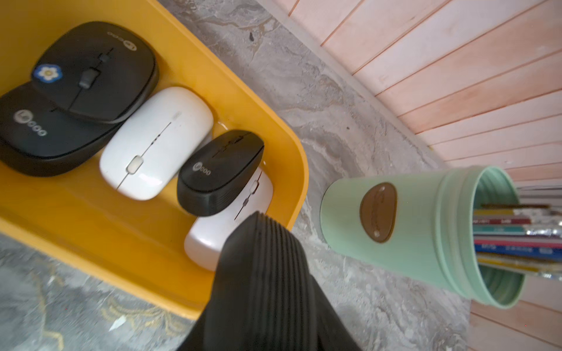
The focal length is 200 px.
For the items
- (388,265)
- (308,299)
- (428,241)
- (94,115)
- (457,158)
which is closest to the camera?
(308,299)

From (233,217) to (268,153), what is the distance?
0.252 feet

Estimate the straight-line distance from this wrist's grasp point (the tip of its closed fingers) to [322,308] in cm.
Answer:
3.4

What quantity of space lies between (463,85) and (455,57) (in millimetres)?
58

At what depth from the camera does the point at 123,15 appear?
0.157m

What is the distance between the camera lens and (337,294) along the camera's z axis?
27.6cm

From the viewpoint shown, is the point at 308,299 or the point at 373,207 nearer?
the point at 308,299

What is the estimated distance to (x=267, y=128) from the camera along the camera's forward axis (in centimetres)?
19.5

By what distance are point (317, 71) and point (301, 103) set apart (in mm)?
63

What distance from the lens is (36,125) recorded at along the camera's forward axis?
13.2 centimetres

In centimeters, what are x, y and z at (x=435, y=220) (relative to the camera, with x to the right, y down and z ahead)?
(13.5, 3.6, 16.0)

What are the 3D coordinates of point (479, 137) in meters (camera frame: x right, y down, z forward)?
(0.423, -0.067, 0.395)

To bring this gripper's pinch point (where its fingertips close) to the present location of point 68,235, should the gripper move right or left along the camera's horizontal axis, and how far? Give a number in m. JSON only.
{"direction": "left", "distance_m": 0.123}

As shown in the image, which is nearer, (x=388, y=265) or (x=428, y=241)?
(x=428, y=241)

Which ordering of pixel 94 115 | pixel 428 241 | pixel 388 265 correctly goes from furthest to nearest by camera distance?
1. pixel 388 265
2. pixel 428 241
3. pixel 94 115

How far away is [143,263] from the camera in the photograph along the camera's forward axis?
0.144 m

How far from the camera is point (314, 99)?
0.295 m

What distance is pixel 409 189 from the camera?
0.612 feet

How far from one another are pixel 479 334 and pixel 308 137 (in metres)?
0.597

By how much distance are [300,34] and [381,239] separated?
0.287 metres

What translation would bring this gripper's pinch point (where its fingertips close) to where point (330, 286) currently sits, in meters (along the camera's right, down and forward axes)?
(0.084, 0.096, 0.178)

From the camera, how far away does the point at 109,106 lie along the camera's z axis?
0.143 m

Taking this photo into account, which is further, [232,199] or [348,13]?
[348,13]

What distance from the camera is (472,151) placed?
0.429 m

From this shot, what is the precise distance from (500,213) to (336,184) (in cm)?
15.4

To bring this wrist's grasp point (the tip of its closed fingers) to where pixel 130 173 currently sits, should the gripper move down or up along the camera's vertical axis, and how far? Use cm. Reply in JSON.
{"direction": "up", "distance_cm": 5.0}

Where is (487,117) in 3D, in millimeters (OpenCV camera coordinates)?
(394, -93, 355)
